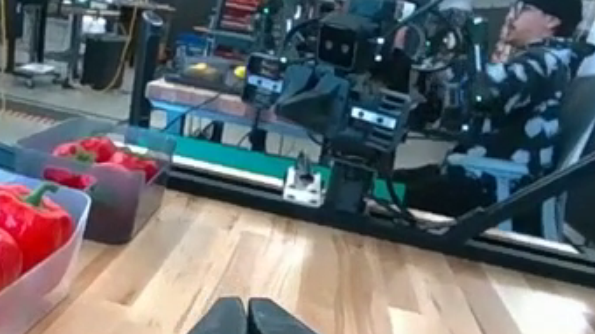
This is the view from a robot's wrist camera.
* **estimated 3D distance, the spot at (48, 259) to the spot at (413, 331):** 0.331 meters
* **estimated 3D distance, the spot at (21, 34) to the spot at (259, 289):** 4.694 meters
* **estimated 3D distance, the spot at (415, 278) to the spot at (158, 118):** 1.739 meters
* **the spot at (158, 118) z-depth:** 2.223 meters
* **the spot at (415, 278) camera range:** 0.657 meters
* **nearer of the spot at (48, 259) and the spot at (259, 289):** the spot at (48, 259)
